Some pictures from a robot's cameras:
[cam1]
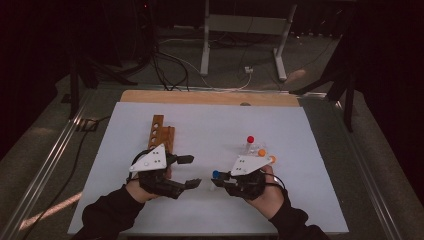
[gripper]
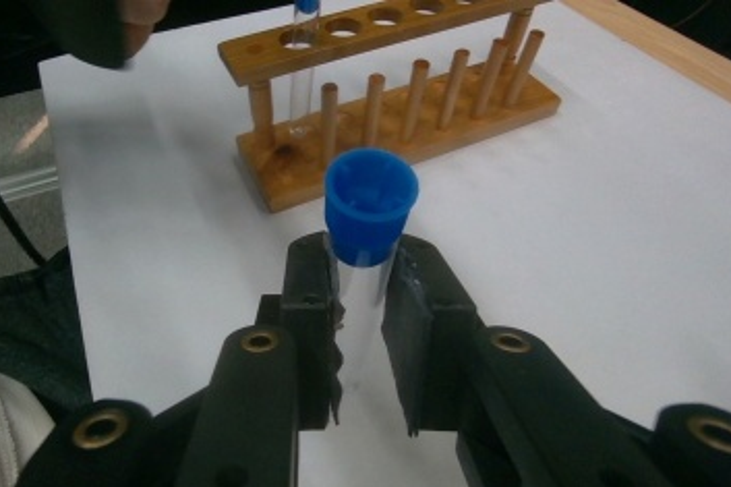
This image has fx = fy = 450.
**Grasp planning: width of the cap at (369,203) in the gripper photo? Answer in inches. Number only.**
0.5

